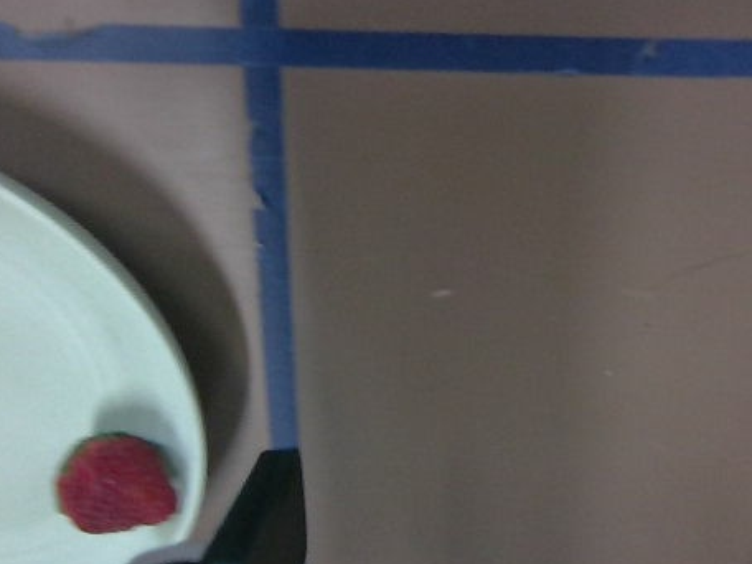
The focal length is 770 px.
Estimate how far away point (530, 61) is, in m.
0.20
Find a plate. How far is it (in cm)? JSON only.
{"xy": [55, 350], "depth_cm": 23.3}
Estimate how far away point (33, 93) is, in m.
0.20
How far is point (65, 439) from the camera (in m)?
0.25
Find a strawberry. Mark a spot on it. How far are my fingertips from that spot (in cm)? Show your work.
Where the fingertips would meet: at (531, 468), depth ≈ 15.9 cm
Strawberry: at (112, 485), depth ≈ 23.4 cm
Forward = object depth − fingertip depth = 23.4 − 15.9 = 7.5 cm
Right of the fingertips ≈ -12.2 cm
Down from the fingertips ≈ 2.4 cm
Total distance = √(forward² + right² + down²) = √(7.5² + (-12.2)² + 2.4²) = 14.5 cm
